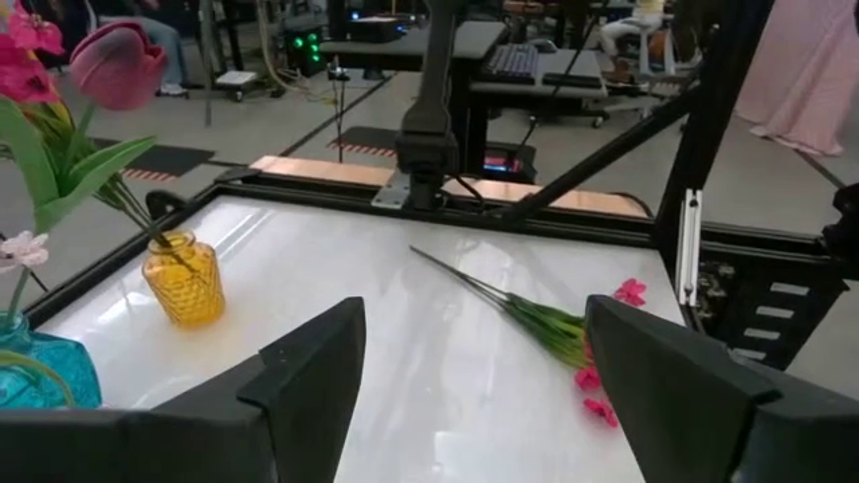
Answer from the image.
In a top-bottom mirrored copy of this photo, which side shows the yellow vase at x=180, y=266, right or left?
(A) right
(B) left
(B)
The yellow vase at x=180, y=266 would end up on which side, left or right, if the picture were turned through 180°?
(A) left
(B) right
(B)
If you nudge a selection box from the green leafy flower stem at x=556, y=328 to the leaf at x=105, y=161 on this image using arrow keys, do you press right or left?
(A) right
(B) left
(B)
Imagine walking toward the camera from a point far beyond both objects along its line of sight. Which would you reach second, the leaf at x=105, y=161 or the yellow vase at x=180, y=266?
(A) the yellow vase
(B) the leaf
(B)
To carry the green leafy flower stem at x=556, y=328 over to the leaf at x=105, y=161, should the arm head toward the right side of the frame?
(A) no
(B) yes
(A)
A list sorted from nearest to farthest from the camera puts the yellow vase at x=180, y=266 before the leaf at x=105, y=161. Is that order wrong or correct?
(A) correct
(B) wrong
(B)
